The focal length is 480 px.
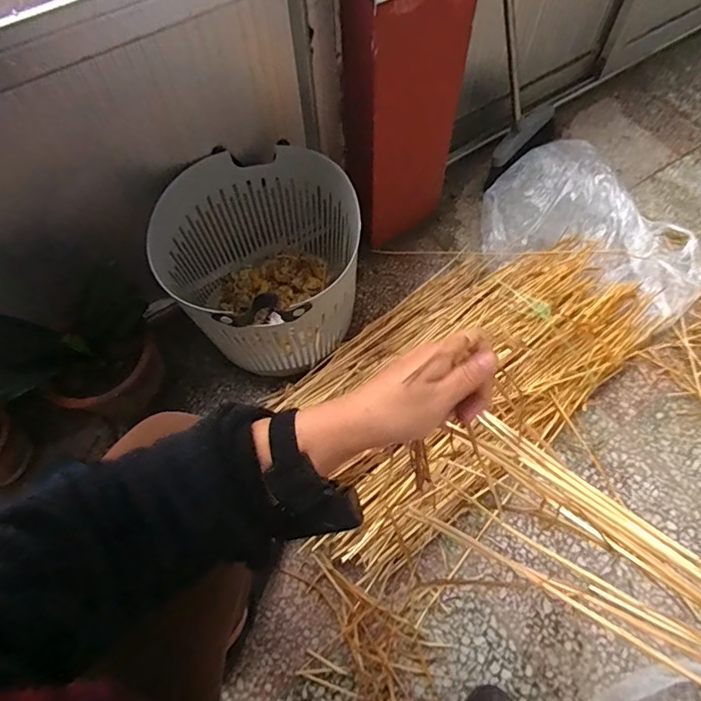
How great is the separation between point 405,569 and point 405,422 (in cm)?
54.7

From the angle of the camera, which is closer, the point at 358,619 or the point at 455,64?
the point at 358,619

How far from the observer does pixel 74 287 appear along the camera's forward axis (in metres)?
0.944

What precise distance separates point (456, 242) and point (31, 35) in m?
0.862

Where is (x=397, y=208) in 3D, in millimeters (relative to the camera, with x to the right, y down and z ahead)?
(104, -314, 1055)

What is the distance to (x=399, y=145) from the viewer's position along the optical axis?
3.010 ft

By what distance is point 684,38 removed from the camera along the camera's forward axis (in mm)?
1519

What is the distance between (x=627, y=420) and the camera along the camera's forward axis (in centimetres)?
91.6

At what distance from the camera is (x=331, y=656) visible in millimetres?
741

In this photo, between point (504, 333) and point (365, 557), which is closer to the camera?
point (365, 557)

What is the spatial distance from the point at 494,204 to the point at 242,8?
0.656m

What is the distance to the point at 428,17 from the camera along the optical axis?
0.737 m

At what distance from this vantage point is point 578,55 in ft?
4.319

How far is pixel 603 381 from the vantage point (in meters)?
0.914

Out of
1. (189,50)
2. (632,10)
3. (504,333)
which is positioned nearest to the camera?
(189,50)

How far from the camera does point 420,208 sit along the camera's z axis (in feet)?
3.635

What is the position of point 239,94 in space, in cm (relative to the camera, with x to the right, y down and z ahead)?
(-19.4, -44.6, 83.4)

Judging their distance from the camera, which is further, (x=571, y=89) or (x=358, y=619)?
(x=571, y=89)

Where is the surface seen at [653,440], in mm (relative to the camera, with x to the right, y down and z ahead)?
(571, 168, 899)

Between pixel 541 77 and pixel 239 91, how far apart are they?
90.9cm

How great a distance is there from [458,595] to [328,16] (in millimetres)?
954

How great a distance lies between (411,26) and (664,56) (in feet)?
4.004

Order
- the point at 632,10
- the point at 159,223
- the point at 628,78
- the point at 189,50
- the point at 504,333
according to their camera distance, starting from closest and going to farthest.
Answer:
the point at 189,50 < the point at 159,223 < the point at 504,333 < the point at 632,10 < the point at 628,78
